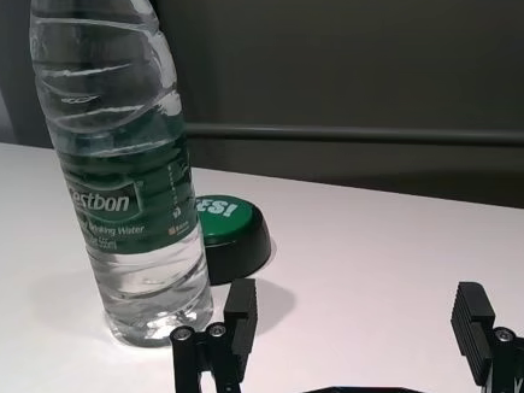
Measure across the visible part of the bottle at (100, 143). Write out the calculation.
True span ≈ 5.7 cm
Opposite edges: (55, 152), (183, 129)
Span in pixels = √((183 - 55)² + (152 - 129)²) = 130 px
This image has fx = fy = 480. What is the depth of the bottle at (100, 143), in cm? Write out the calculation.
Depth = focal length × true span / span in pixels = 480 × 5.7 / 130 = 21.0 cm
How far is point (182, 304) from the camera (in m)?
0.264
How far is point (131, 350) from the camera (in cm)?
27.6
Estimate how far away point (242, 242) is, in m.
0.324
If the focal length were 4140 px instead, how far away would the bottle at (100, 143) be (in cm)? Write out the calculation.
Depth = focal length × true span / span in pixels = 4140 × 5.7 / 130 = 181.5 cm
